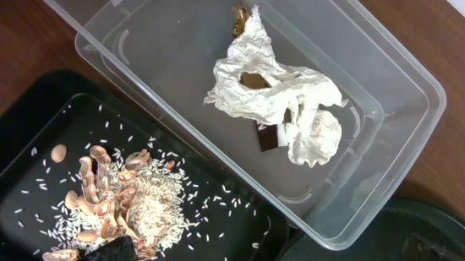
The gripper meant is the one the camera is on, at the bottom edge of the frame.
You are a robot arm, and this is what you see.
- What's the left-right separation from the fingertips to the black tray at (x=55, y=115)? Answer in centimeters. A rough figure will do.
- Approximately 22cm left.
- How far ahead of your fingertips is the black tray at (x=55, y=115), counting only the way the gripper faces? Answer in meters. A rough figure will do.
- The black tray at (x=55, y=115) is 0.19m ahead.
